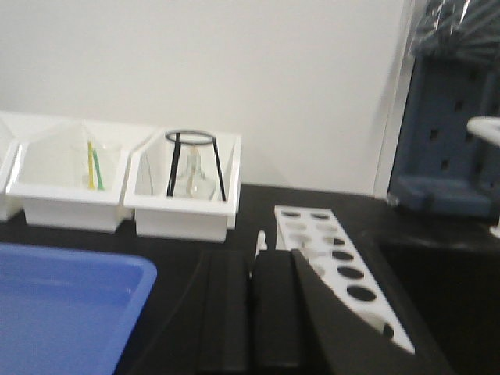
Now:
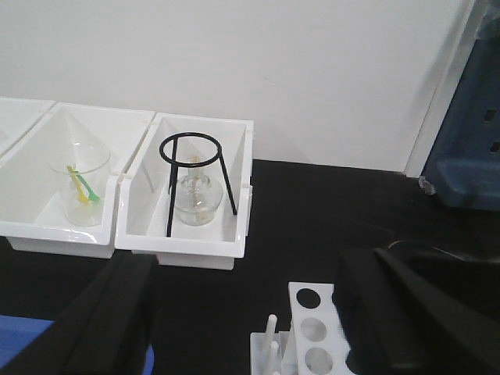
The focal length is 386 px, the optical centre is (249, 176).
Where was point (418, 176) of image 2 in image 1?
[384, 197]
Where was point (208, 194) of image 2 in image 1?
[203, 185]
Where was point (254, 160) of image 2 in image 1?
[241, 184]
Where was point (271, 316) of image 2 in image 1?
[260, 233]
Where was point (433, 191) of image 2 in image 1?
[397, 202]
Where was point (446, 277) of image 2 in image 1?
[416, 260]
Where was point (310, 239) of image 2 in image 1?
hidden
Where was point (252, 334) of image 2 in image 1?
hidden
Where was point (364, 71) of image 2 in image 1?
[329, 103]
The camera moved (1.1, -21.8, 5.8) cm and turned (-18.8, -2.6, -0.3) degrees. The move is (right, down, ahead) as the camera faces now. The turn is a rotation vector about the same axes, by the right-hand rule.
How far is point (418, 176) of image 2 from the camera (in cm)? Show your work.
In image 1: (384, 197)
Lens distortion: small
Corrected for the turn = (384, 197) rotated by (18.8, 2.6, 0.3) degrees = (410, 68)
Parallax in y = 68 - 176 = -108 px
Pixels from centre = 68 - 176 = -108 px
Depth = (focal length * move down - pixels from centre * move ahead) / parallax = (386 * (-21.8) - (-108) * 5.8) / (-108) = (-8414.8 - (-626.4)) / (-108) = -7788.4 / (-108) = 72.1 cm
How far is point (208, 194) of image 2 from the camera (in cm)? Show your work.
In image 1: (203, 185)
Lens distortion: small
Corrected for the turn = (203, 185) rotated by (18.8, 2.6, 0.3) degrees = (219, 55)
Parallax in y = 55 - 194 = -139 px
Pixels from centre = 55 - 176 = -121 px
Depth = (focal length * move down - pixels from centre * move ahead) / parallax = (386 * (-21.8) - (-121) * 5.8) / (-139) = (-8414.8 - (-701.8)) / (-139) = -7713 / (-139) = 55.5 cm
